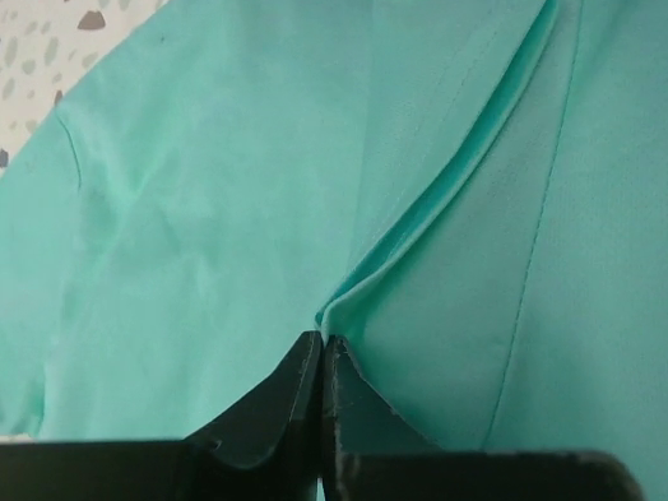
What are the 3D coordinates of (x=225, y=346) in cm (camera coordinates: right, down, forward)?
(-4.3, 3.8, 19.9)

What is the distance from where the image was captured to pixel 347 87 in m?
0.18

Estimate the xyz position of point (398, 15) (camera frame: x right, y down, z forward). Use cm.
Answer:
(2.2, -8.1, 17.2)

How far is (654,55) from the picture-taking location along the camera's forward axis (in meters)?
0.13

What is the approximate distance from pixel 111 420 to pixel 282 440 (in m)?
0.18

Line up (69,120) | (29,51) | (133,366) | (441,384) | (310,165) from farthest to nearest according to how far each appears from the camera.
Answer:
(29,51), (69,120), (133,366), (310,165), (441,384)

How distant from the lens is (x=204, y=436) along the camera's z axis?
0.246 feet

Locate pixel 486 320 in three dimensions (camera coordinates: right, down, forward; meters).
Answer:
(0.044, 0.020, 0.142)

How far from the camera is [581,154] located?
136mm

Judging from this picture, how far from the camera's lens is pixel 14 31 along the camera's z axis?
13.67 inches

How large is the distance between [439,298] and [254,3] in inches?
5.81

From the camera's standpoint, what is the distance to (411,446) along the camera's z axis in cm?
7.3

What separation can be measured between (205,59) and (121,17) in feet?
0.32

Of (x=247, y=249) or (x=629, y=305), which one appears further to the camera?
(x=247, y=249)

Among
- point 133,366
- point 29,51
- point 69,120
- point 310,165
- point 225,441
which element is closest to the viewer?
point 225,441

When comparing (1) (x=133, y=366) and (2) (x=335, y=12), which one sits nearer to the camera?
(2) (x=335, y=12)

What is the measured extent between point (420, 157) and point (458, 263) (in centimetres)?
3.6

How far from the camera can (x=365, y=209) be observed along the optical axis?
0.559 feet

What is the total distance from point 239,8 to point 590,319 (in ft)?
0.60

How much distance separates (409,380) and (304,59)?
12.7 cm

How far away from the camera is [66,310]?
253mm

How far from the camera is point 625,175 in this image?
5.12 inches

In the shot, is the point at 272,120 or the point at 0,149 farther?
the point at 0,149
